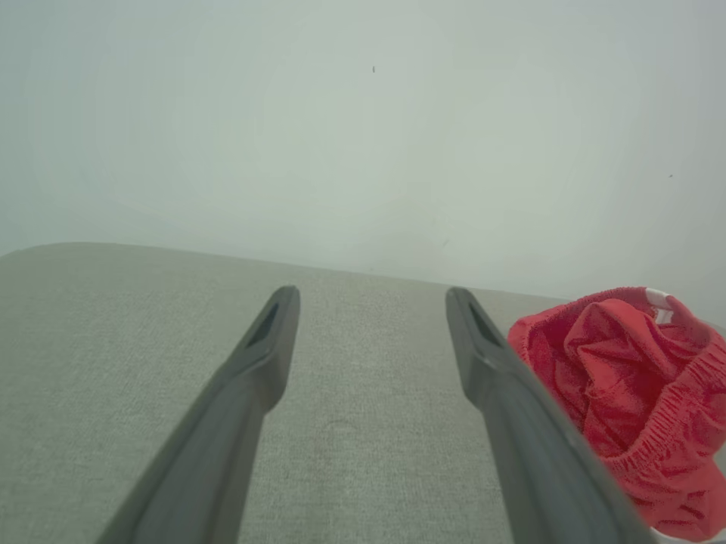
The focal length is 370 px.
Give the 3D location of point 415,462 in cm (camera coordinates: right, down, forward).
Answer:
(3.4, 12.1, 22.7)

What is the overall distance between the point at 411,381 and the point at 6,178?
663 millimetres

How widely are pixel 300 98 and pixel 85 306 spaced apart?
0.392 metres

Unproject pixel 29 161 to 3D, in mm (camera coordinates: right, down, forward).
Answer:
(-494, -165, 522)

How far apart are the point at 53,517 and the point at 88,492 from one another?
0.017 metres

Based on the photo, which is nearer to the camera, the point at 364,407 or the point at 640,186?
the point at 364,407

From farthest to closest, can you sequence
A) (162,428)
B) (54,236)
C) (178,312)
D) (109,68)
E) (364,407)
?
(54,236), (109,68), (178,312), (364,407), (162,428)

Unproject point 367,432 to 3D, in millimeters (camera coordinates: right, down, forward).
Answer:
(3, 107, 239)

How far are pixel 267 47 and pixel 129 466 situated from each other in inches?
20.51

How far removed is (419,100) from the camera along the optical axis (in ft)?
1.822

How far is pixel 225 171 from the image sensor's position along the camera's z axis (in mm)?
563

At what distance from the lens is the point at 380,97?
547mm

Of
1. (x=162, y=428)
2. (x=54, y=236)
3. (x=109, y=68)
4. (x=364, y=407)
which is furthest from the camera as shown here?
(x=54, y=236)

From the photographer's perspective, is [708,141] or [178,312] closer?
[178,312]

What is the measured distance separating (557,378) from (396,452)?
0.497ft

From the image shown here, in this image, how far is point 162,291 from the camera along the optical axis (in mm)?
349

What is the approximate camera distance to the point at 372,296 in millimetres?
408

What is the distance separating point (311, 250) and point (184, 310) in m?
0.325

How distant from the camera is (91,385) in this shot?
235mm

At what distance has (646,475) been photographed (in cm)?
19.3

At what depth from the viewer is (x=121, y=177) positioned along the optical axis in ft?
1.798

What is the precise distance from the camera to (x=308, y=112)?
54.5cm

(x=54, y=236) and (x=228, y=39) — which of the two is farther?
(x=54, y=236)
